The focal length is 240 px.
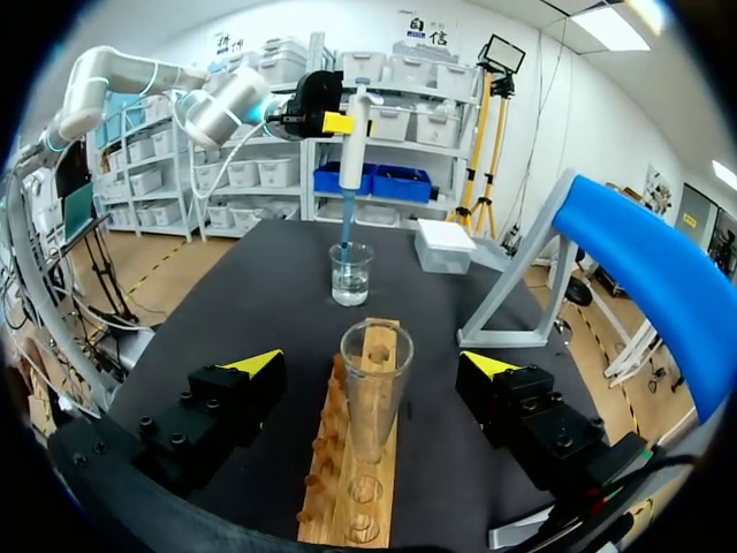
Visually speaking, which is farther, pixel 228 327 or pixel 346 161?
pixel 228 327

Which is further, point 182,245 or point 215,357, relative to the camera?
point 182,245

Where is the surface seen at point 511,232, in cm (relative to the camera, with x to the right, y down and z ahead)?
(144.9, -38.7, 223.7)

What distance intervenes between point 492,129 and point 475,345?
2215 millimetres

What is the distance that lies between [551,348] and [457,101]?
179.1cm

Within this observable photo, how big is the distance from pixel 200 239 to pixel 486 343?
2668 mm

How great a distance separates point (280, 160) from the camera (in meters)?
1.61

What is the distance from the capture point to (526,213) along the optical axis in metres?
2.21

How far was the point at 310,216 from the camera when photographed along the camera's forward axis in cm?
184.5

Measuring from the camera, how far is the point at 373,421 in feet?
0.28

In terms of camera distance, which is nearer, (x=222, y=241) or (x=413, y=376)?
(x=413, y=376)

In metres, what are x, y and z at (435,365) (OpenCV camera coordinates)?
(0.082, 0.127, 0.294)

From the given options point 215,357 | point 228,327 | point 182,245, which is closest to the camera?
point 215,357

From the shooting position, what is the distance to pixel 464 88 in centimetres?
124.2

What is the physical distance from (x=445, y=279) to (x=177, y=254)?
2.46 meters

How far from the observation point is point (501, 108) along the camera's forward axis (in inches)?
53.97

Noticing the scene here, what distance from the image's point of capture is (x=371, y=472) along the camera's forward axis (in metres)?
0.12

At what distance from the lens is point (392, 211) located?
6.644ft

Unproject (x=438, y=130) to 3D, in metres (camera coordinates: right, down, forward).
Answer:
(0.431, -0.923, 1.396)

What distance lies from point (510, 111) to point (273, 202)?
7.910 ft

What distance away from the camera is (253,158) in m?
2.04

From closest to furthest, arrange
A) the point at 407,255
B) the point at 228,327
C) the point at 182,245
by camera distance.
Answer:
the point at 228,327, the point at 407,255, the point at 182,245

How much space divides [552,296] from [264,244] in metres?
0.58
